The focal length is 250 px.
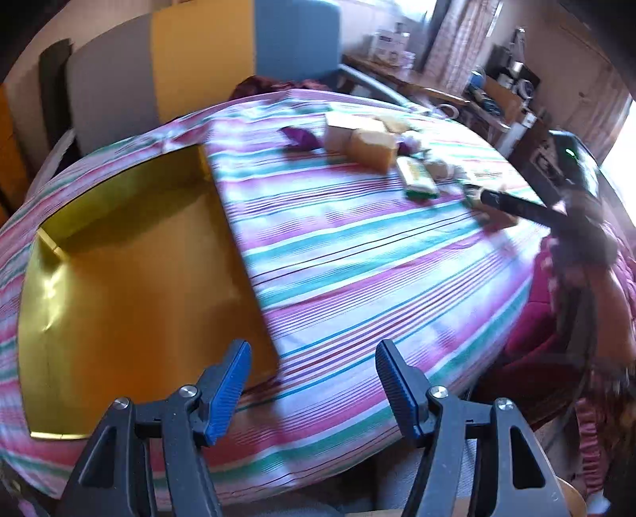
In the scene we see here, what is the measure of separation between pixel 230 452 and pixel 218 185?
285 mm

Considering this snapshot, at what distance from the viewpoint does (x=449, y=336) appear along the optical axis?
225mm

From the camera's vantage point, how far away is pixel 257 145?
1.113 feet

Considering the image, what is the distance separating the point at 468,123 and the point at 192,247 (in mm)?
2049

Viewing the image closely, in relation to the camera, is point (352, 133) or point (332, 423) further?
point (352, 133)

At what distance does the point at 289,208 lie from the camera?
27.6 centimetres

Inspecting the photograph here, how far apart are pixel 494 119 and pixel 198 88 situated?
6.070 ft

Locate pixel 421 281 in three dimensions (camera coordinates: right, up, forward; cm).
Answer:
(12.1, -0.4, 25.2)

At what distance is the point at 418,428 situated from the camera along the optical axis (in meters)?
0.063

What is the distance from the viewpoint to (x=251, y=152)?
1.070 feet

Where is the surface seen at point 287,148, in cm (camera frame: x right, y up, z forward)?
(-3.9, 20.1, 34.4)

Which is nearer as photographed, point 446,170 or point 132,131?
point 446,170

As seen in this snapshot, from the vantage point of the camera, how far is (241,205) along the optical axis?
0.265 m

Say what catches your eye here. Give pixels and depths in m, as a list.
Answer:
- striped tablecloth (357,247): 0.263 m
- shallow gold tray (119,278): 0.205 m
- green-edged packet (417,179): 0.327 m

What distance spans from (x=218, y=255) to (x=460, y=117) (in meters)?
2.007

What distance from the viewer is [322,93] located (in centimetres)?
46.3

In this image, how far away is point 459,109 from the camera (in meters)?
1.247

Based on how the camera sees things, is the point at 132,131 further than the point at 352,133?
Yes
